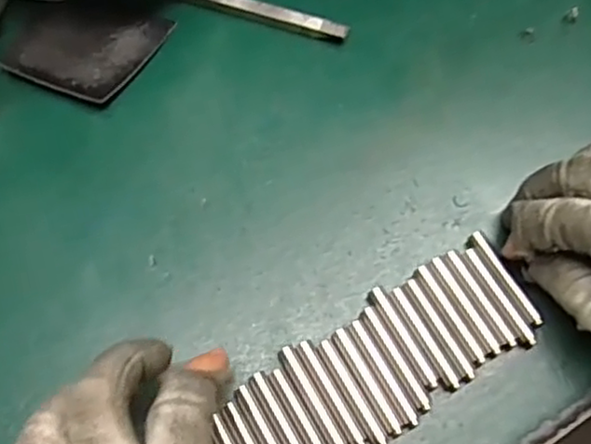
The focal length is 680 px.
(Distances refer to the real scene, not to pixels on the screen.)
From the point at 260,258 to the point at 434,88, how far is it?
132 mm

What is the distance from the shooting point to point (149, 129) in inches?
13.79

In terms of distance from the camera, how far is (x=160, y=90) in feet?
1.177

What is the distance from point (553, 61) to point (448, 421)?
201mm

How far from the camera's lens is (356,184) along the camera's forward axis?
13.37 inches

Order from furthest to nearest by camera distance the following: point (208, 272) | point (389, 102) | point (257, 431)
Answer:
point (389, 102) > point (208, 272) > point (257, 431)

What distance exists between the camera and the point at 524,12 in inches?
15.16

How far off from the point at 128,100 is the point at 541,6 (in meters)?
0.239

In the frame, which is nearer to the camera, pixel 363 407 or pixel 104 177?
pixel 363 407

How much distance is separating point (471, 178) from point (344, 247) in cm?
7.4

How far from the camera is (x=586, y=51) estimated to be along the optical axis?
1.223ft

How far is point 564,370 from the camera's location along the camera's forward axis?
30.3 cm

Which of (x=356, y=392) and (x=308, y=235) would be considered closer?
(x=356, y=392)

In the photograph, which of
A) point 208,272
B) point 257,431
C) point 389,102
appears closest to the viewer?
point 257,431

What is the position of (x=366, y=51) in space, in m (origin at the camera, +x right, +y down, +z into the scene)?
(0.039, -0.093, 0.369)

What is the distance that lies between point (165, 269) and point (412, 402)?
12.5 centimetres

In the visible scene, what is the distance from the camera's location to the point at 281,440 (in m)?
0.286

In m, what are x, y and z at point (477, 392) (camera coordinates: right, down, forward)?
(0.078, 0.072, 0.301)

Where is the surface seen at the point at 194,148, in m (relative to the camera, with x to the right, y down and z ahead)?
(-0.052, -0.038, 0.347)

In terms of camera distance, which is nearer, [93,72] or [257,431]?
[257,431]

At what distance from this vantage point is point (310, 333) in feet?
1.012

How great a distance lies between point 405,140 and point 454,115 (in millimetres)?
30

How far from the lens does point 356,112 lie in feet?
1.165
